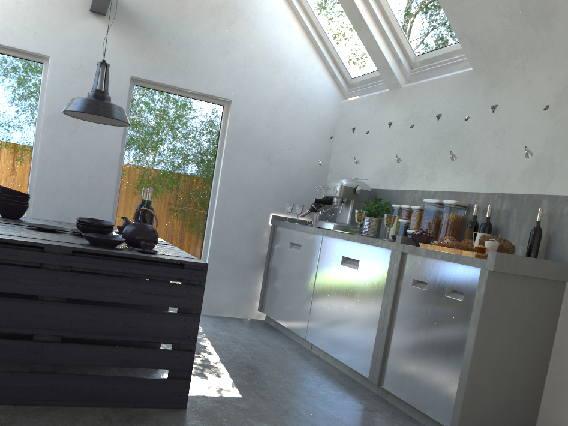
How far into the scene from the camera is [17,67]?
4394 mm

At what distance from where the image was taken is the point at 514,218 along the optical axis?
3451 mm

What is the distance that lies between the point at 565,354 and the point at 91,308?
8.38 feet

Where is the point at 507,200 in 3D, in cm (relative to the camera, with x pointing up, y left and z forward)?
(7, -141, 353)

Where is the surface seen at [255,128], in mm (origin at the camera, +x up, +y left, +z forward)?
(833, 281, 5255)

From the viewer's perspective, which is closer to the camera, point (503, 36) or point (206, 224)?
point (503, 36)

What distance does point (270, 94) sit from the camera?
5.31m

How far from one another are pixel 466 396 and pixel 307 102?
11.3ft

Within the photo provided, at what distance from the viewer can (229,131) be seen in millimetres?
5144

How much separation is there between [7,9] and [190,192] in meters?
2.17

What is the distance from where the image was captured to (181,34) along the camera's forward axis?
4.89 meters

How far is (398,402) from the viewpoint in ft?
11.2

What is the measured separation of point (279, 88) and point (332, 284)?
2172 mm

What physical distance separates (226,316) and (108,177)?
5.88ft

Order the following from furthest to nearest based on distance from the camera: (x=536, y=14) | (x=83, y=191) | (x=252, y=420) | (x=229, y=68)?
(x=229, y=68) → (x=83, y=191) → (x=536, y=14) → (x=252, y=420)

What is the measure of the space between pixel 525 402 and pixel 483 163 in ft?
5.19

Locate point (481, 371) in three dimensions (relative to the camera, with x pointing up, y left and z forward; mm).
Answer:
(-846, -1039, 2868)

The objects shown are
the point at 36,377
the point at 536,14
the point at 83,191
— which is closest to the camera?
the point at 36,377

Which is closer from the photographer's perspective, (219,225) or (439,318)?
(439,318)

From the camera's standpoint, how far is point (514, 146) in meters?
3.57

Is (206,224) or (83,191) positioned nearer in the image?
(83,191)

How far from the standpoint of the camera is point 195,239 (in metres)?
5.14

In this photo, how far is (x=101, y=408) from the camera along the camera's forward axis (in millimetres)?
2494
